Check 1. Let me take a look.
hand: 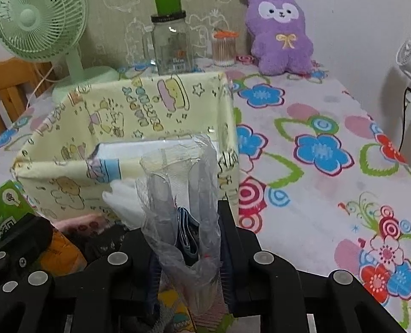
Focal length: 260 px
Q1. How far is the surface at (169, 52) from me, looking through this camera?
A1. 18.8 inches.

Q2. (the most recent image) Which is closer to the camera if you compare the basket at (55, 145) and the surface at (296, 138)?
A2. The basket at (55, 145).

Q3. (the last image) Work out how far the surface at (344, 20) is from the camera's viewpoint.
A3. 21.6 inches.

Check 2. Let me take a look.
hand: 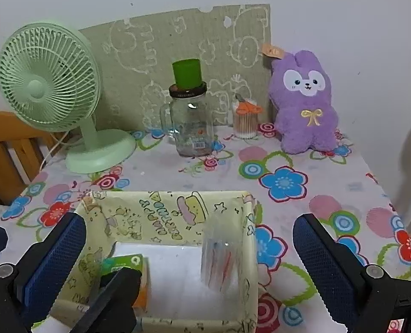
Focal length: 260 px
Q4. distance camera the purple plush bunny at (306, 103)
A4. 18.5 inches.

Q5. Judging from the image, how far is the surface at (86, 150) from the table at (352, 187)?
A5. 21.7 inches.

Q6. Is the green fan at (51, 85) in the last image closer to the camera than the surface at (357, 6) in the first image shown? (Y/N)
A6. Y.

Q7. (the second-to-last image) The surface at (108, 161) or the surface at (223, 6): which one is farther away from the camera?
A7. The surface at (223, 6).

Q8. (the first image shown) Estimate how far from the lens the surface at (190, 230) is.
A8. 3.6 inches.

